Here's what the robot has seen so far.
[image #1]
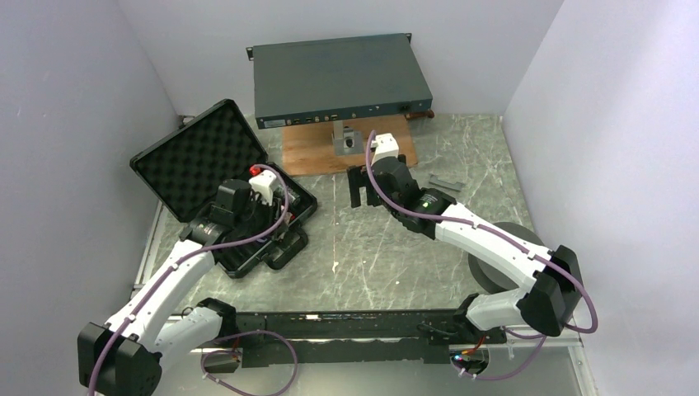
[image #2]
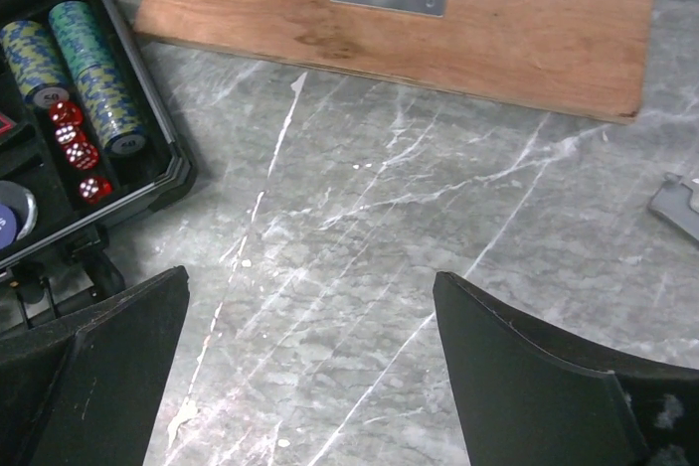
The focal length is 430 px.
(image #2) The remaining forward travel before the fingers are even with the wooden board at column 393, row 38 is 281mm.
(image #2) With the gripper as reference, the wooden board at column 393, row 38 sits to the right.
